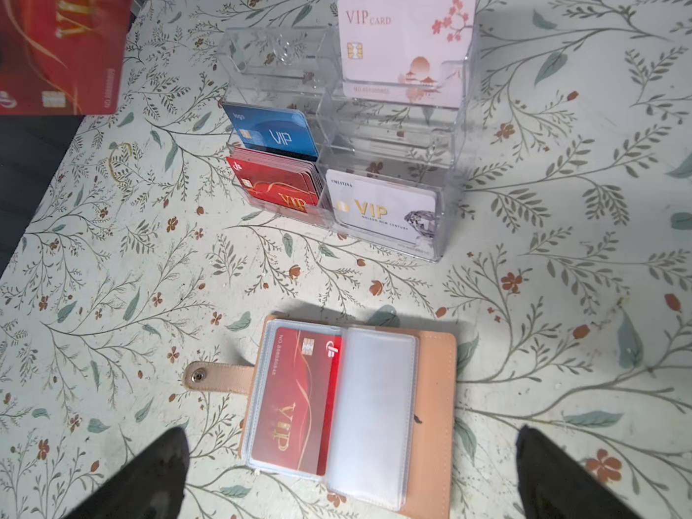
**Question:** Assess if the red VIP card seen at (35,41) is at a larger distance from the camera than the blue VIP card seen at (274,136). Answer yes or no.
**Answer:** No

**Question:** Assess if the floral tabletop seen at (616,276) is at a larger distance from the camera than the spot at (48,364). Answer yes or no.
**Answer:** No

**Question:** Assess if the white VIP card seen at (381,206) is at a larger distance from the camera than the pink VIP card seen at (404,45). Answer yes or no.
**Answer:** Yes

